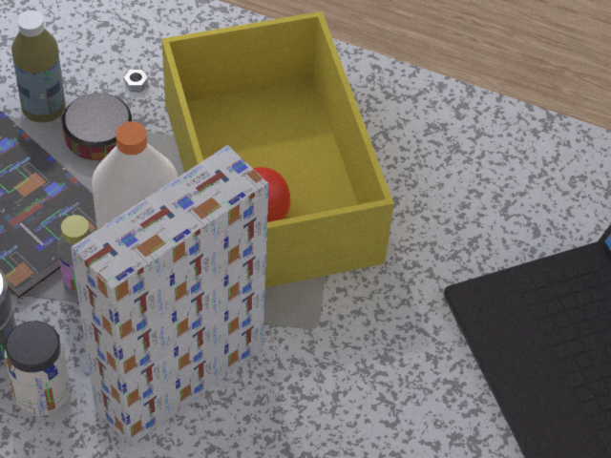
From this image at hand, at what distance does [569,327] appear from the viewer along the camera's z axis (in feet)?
5.705

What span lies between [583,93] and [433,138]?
3.858 ft

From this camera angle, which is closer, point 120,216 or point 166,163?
point 120,216

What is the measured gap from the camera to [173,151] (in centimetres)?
187.8

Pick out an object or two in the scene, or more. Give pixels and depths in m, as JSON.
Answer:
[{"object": "box", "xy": [174, 293], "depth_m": 1.478}, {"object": "nut", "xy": [136, 85], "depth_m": 1.922}]

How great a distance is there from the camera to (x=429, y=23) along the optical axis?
3.099 m

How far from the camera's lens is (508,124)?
192.7 centimetres

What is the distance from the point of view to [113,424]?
164.0cm

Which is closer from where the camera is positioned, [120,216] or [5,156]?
[120,216]

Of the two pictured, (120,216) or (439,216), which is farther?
(439,216)

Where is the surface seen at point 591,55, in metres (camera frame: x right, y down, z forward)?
(0.576, -0.349, 3.065)

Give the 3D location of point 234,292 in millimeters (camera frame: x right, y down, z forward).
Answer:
(-73, 65, 1569)

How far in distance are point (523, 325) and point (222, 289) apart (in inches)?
15.28

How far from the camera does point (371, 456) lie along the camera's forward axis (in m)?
1.648

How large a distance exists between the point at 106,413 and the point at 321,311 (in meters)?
0.279

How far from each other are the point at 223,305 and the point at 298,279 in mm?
213

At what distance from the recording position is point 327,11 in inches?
122.26

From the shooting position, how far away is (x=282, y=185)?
176.9cm
